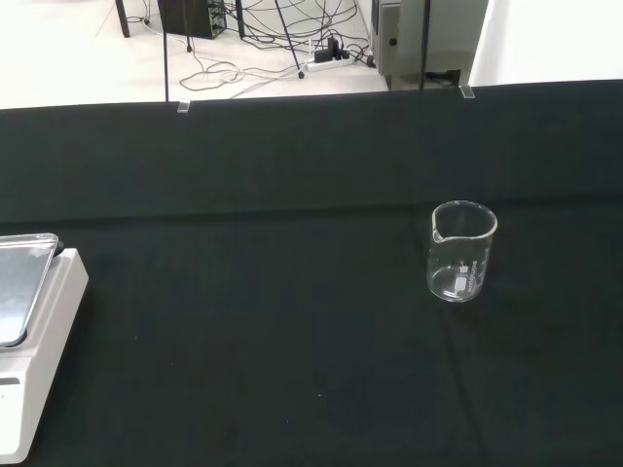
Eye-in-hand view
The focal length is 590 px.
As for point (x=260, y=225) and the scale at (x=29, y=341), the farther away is point (x=260, y=225).
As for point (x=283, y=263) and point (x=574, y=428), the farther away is point (x=283, y=263).
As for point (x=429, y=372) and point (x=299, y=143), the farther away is point (x=299, y=143).
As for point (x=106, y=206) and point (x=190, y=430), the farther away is point (x=106, y=206).
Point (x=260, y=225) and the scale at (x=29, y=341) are 31.5 centimeters apart.
